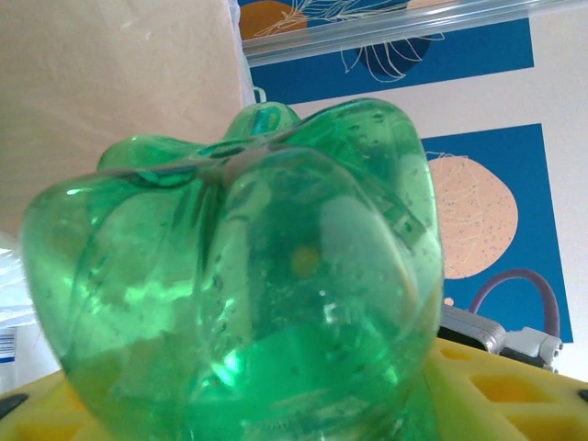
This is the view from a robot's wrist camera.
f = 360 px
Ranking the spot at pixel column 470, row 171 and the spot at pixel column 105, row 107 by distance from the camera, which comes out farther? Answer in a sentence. Of the spot at pixel column 470, row 171 and the spot at pixel column 105, row 107, the more distant from the viewpoint is the spot at pixel column 470, row 171.
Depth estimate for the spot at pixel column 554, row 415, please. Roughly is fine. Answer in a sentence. The depth of the spot at pixel column 554, row 415 is 6 centimetres.
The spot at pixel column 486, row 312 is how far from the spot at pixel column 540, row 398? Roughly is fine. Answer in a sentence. The Euclidean distance from the spot at pixel column 540, row 398 to the spot at pixel column 486, row 312 measures 72 centimetres.
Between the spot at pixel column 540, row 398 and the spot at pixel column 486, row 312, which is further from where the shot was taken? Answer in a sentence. Comparing the spot at pixel column 540, row 398 and the spot at pixel column 486, row 312, the more distant object is the spot at pixel column 486, row 312.
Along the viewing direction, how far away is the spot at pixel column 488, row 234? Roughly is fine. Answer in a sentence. The spot at pixel column 488, row 234 appears at a camera distance of 69 centimetres.
